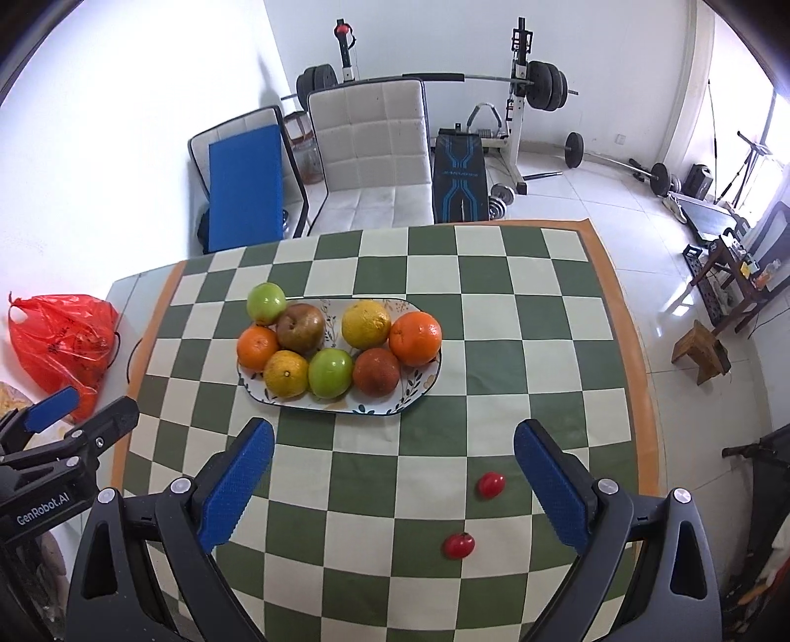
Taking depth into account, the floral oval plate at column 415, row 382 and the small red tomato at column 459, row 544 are twenty centimetres apart.
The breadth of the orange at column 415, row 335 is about six centimetres.
